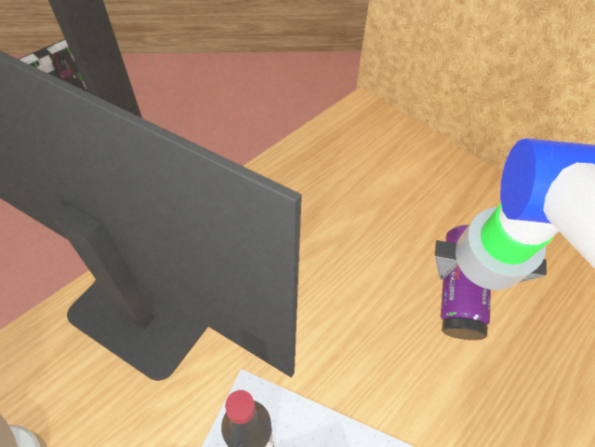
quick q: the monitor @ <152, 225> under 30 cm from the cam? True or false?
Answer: false
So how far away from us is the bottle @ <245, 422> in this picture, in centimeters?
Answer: The bottle @ <245, 422> lies at roughly 47.5 cm from the camera.
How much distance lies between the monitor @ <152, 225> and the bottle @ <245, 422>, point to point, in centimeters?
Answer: The vector from the monitor @ <152, 225> to the bottle @ <245, 422> has a length of 22.5 cm.
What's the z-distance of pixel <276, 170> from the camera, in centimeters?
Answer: Pixel <276, 170> has a depth from the camera of 97.6 cm.
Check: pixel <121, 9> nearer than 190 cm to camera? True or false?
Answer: false
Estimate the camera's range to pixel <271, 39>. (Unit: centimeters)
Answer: The camera is separated from pixel <271, 39> by 272.2 cm.
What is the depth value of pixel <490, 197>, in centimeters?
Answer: Seen from the camera, pixel <490, 197> lies at a depth of 94.3 cm.
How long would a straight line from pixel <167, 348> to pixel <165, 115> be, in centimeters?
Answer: The real-world distance between pixel <167, 348> and pixel <165, 115> is approximately 193.3 cm.
